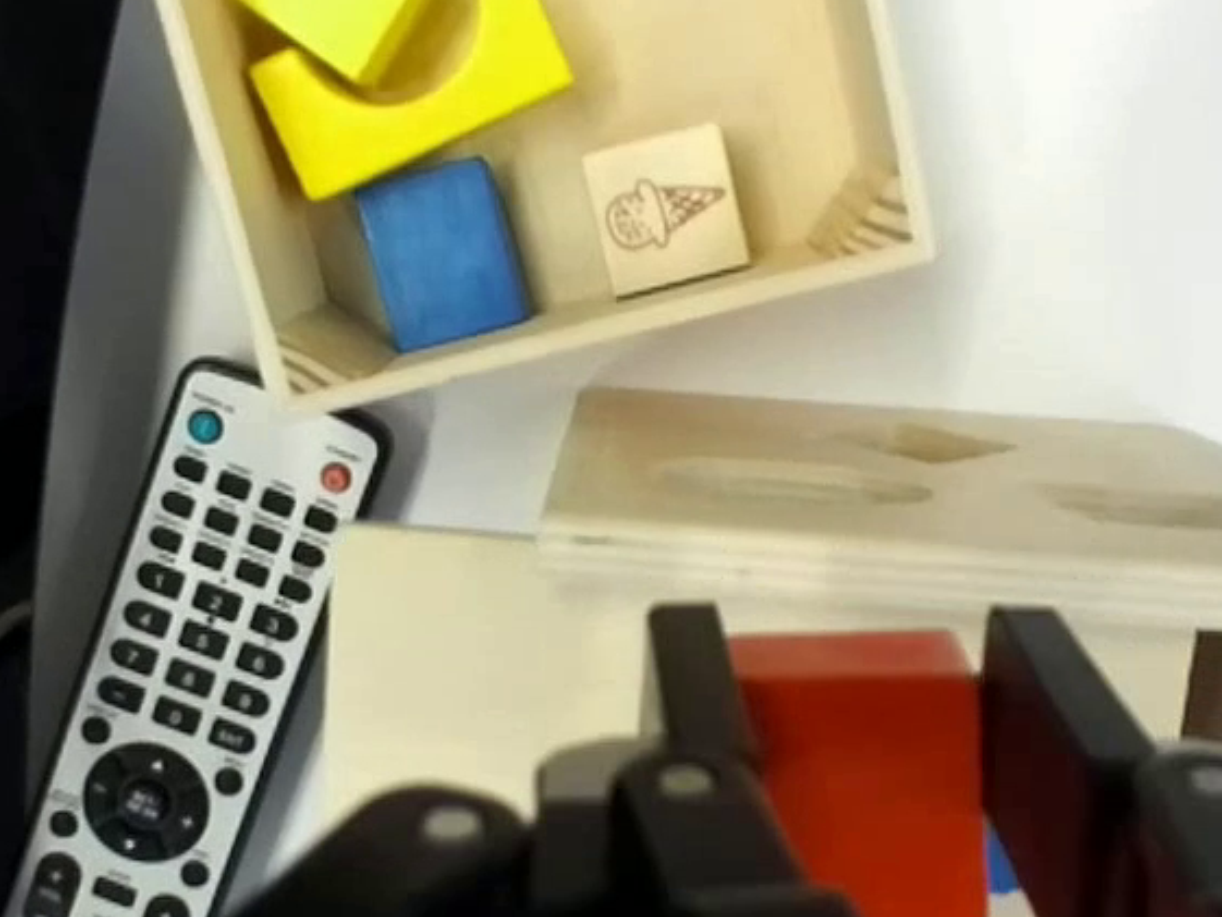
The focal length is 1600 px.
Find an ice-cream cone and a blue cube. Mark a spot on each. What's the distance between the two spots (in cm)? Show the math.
Ice-cream cone: pixel (676, 205), depth ≈ 33.2 cm
Blue cube: pixel (443, 253), depth ≈ 34.9 cm
Offset in the image plane ≈ 5.0 cm
Depth offset = 34.9 - 33.2 = 1.7 cm
Total distance = sqrt(offset in the image plane^2 + depth offset^2) = sqrt(5.0^2 + 1.7^2) = 5.3 cm
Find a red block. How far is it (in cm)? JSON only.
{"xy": [865, 830], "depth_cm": 16.3}
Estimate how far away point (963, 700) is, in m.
0.162
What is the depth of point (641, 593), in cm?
24.5
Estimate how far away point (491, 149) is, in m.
0.358
